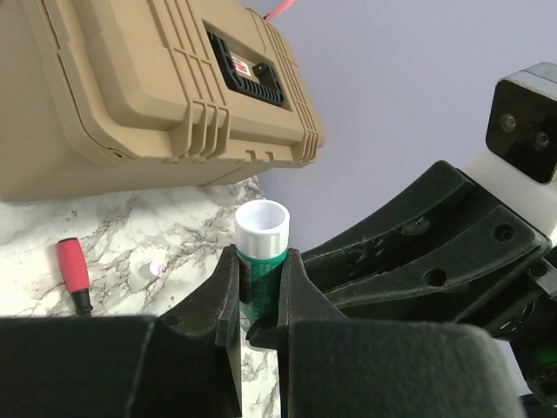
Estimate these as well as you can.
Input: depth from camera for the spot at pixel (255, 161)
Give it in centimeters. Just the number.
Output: 42.8
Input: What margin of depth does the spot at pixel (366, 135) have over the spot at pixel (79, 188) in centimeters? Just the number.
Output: 35.5
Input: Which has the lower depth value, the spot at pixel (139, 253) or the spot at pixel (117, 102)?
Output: spot at pixel (117, 102)
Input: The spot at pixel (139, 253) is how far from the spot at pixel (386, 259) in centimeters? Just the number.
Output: 36.7
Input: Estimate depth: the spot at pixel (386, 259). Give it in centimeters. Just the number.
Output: 17.5
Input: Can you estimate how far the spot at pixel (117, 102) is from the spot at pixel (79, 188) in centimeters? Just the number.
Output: 17.6
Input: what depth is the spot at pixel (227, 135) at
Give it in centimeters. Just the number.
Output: 32.5
